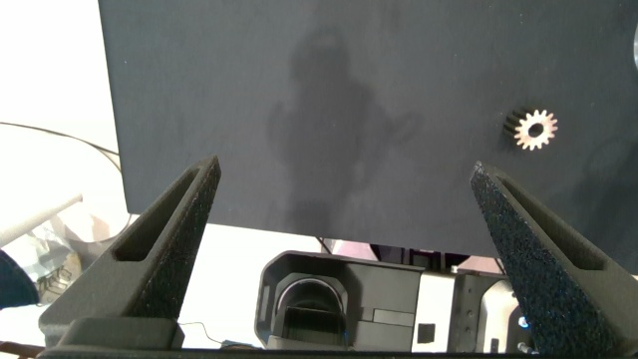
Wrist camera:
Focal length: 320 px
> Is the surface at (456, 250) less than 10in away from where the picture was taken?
no
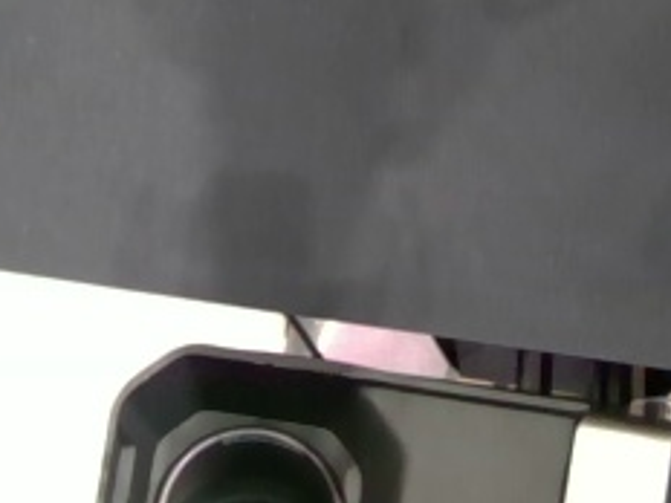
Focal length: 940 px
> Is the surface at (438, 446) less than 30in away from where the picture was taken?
yes
